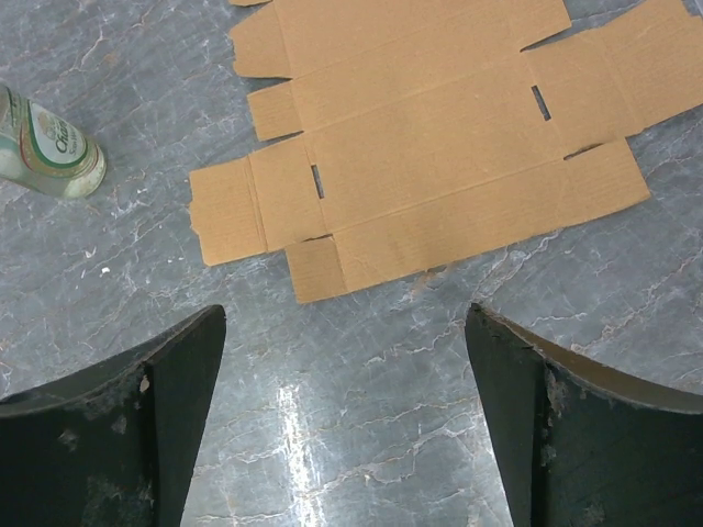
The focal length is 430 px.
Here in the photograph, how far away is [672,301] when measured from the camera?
27.0cm

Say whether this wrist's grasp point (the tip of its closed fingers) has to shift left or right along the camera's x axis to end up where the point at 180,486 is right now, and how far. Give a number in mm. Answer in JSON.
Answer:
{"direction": "left", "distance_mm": 42}

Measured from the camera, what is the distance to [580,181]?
11.65 inches

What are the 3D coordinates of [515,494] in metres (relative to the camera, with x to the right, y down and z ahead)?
(0.042, 0.059, 0.109)

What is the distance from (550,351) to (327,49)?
1.110 feet

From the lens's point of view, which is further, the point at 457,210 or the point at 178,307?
the point at 178,307

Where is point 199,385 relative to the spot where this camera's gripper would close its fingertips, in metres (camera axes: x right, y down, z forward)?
(-0.041, 0.017, -0.025)

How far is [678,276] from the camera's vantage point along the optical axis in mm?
272

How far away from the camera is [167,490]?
0.337ft

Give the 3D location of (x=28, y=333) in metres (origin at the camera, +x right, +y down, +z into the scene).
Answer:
(-0.288, 0.062, 0.380)

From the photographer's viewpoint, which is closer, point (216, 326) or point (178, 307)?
point (216, 326)

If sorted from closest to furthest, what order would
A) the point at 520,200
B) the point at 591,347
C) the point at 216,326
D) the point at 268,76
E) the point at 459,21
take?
the point at 216,326 < the point at 591,347 < the point at 520,200 < the point at 459,21 < the point at 268,76

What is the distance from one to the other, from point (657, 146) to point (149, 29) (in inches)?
17.68

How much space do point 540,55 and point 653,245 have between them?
0.160 meters

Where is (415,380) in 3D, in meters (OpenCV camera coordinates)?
(0.046, 0.080, 0.297)

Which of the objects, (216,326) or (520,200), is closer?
(216,326)

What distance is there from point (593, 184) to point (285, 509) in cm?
31.2

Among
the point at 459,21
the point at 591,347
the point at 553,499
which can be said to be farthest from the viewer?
the point at 459,21

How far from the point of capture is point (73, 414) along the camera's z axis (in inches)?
2.68

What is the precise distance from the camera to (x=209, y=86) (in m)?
0.385

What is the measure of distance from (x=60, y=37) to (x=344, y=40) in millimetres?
308

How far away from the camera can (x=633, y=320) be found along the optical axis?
0.273 m

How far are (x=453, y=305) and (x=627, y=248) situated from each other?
0.120m

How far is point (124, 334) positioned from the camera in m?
0.356

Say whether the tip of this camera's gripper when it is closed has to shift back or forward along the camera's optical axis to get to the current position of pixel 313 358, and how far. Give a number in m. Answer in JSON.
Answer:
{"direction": "forward", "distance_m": 0.167}

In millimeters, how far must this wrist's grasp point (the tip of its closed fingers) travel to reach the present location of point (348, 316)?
168

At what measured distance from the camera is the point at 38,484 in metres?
0.061
